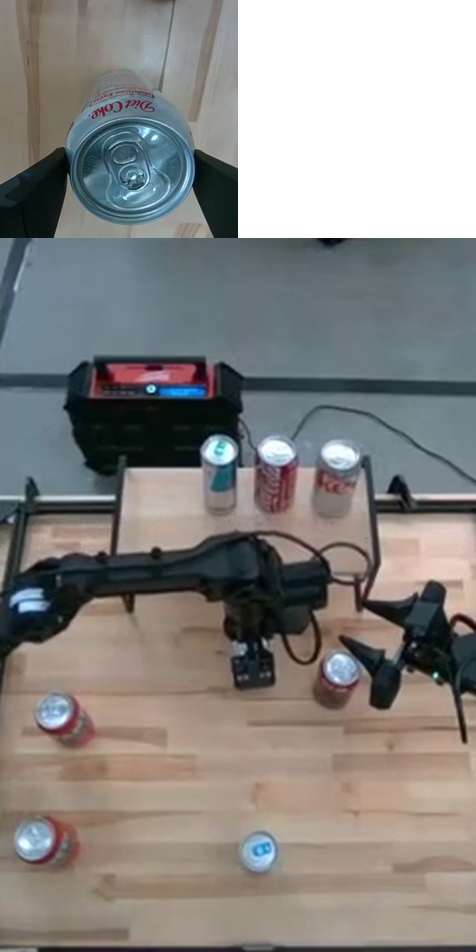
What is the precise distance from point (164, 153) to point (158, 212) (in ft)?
0.096

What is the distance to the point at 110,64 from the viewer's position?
0.207 meters

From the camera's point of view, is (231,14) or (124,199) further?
(231,14)

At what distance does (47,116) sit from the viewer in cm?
21.5

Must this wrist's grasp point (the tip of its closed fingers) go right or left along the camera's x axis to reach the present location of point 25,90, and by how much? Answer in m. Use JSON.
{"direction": "left", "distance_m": 0.097}

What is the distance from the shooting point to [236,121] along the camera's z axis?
23.5cm

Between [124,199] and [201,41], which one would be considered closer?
[124,199]

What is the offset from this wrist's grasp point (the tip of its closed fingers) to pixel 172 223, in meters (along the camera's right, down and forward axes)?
(0.060, 0.109, 0.155)

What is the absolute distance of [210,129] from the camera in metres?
0.235

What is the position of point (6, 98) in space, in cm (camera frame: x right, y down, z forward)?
(-11.1, -2.0, 20.7)

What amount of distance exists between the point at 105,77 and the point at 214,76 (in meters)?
0.113

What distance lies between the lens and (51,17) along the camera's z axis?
19.1 centimetres

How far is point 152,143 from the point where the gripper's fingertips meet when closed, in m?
0.023

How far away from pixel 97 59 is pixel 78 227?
7.77 inches

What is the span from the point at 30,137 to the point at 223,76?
208 millimetres

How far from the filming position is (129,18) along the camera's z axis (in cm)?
19.8

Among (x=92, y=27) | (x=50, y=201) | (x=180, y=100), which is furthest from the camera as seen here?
(x=180, y=100)

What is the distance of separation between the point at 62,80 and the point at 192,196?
7.83 inches

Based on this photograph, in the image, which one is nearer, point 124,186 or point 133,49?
point 124,186

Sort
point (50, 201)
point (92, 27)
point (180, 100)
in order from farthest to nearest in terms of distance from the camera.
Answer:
point (180, 100) → point (92, 27) → point (50, 201)

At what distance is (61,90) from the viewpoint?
0.687 ft

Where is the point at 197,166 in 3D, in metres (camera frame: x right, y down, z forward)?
(0.035, 0.021, 0.097)

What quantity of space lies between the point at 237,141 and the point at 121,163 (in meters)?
0.198

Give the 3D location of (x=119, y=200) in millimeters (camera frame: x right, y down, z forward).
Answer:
(0, 37, 96)

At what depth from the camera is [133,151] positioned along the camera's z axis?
3.57 inches

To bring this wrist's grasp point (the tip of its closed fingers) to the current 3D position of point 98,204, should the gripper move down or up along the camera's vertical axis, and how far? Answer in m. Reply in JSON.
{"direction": "down", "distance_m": 0.018}

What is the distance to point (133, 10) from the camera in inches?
7.72
